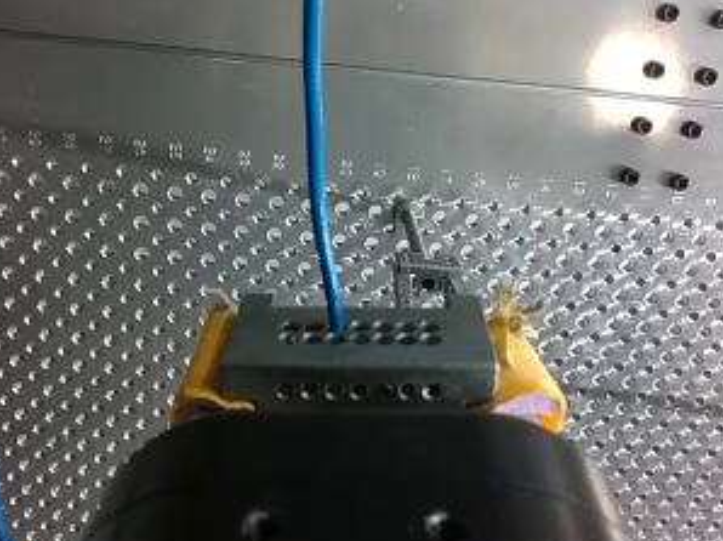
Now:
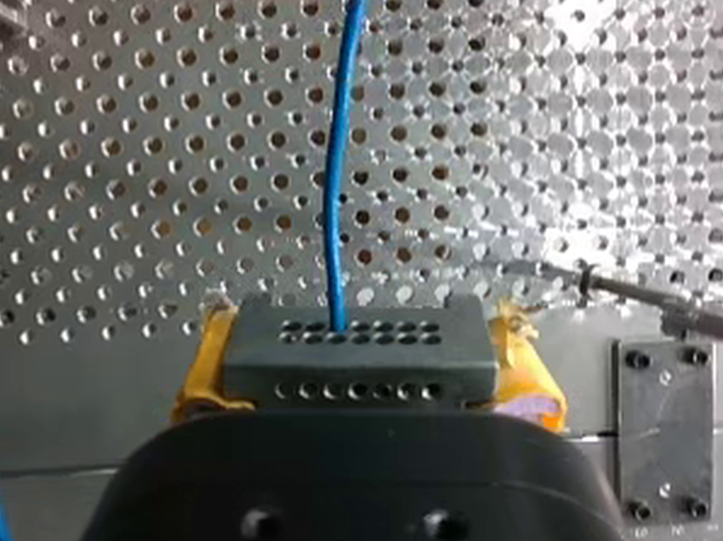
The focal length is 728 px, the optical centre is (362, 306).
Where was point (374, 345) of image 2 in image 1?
moved
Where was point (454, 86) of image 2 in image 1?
out of view
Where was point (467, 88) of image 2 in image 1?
out of view
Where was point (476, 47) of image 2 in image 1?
out of view
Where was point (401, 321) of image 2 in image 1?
on the gripper
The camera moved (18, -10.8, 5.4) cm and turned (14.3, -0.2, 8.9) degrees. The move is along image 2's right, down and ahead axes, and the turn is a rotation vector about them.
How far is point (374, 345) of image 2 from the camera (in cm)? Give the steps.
Same point in image 1: it moved, so can't triangulate
Depth by eye ≈ 11.3 cm
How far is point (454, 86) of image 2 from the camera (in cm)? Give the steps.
Same point in image 1: out of view, so can't triangulate
Depth by eye ≈ 37.6 cm
